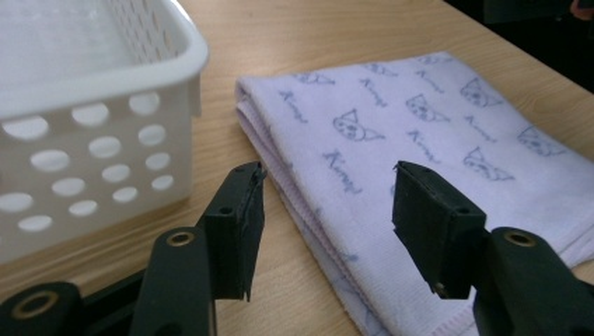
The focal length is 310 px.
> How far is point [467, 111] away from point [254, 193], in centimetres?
18.9 cm
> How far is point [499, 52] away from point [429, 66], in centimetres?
18.2 cm
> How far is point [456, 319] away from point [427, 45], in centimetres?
30.5 cm
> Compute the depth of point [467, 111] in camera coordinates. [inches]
8.4 in
